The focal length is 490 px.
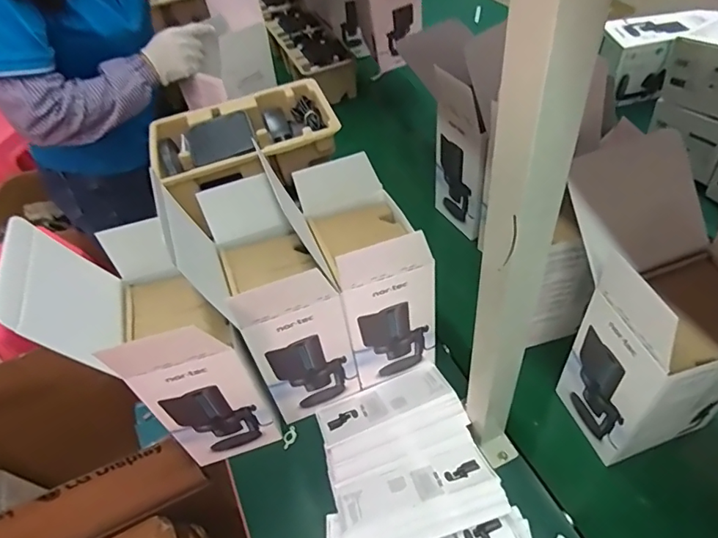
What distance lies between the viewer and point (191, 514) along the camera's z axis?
1.010 metres

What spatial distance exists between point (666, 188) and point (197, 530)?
3.367ft

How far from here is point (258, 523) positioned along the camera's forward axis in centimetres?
62.6

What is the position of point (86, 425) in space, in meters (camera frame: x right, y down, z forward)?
(-0.681, 0.391, 1.249)

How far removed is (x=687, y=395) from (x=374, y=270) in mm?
353

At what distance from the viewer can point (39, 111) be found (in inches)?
30.79

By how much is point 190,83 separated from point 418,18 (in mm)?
558

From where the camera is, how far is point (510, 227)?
1.168 ft

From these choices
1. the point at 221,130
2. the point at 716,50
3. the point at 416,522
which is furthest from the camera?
the point at 716,50

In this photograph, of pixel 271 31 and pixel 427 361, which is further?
pixel 271 31

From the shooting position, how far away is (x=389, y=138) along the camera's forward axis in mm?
1281

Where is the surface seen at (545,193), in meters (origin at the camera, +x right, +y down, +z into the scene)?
(0.131, -0.053, 0.343)

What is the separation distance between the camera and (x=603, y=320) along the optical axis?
522 millimetres

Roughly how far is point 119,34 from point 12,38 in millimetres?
164

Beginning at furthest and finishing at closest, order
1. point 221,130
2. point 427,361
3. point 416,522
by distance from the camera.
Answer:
point 427,361 → point 221,130 → point 416,522

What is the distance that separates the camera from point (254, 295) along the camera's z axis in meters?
0.486

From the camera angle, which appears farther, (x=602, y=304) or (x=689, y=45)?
(x=689, y=45)

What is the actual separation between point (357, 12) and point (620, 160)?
94.1 cm

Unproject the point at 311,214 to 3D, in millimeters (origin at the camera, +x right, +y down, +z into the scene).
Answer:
(-63, -72, 651)

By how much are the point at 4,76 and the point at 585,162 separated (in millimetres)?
839

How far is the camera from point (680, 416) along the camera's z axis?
56.1 cm

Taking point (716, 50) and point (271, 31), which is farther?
point (271, 31)

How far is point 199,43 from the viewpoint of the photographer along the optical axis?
3.101 feet
